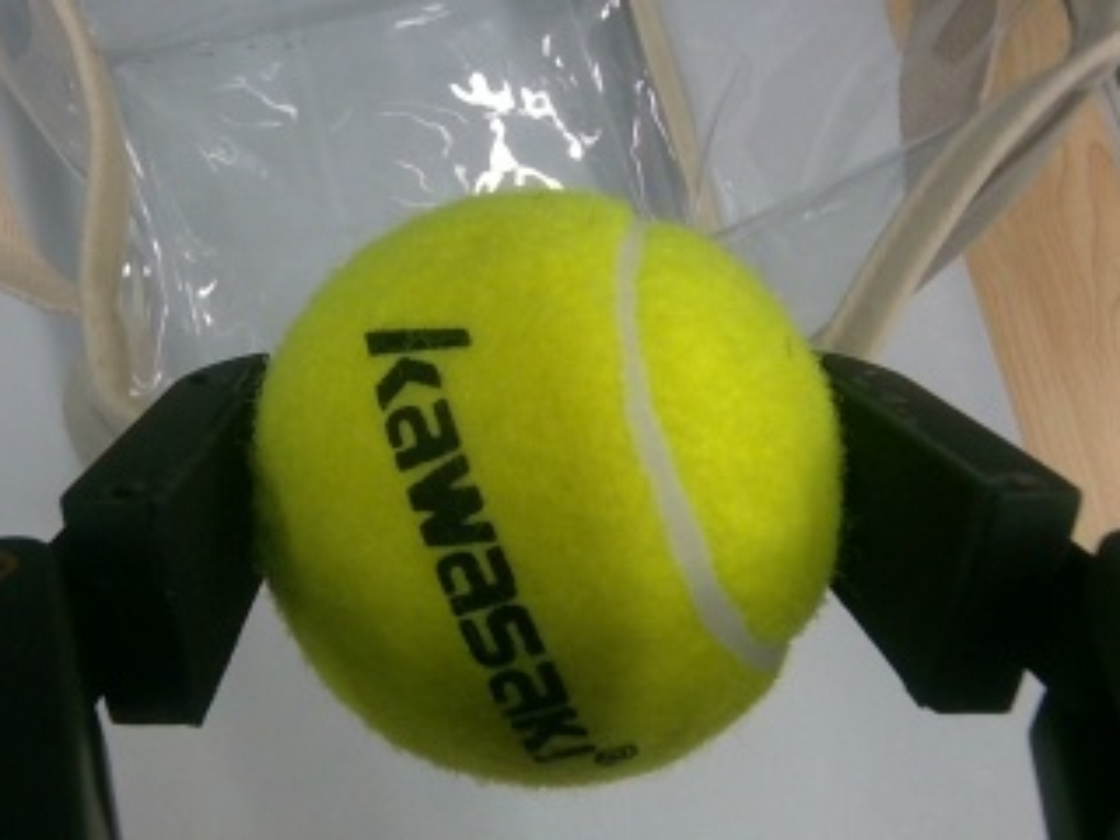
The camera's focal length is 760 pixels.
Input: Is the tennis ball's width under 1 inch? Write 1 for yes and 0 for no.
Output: 0
